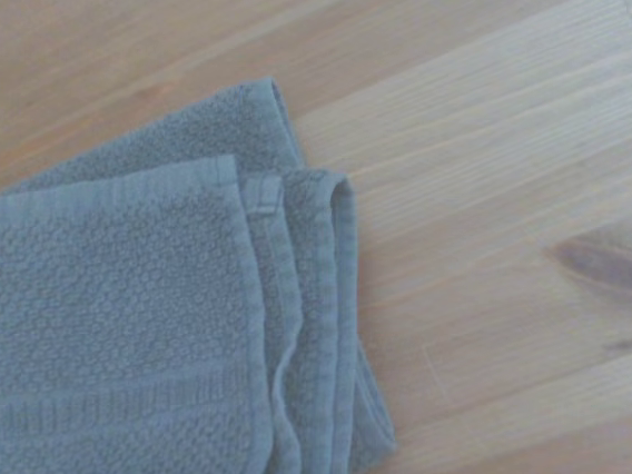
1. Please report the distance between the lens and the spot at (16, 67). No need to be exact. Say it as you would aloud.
Thirty-four centimetres.
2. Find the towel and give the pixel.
(118, 345)
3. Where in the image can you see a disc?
Disc not visible.
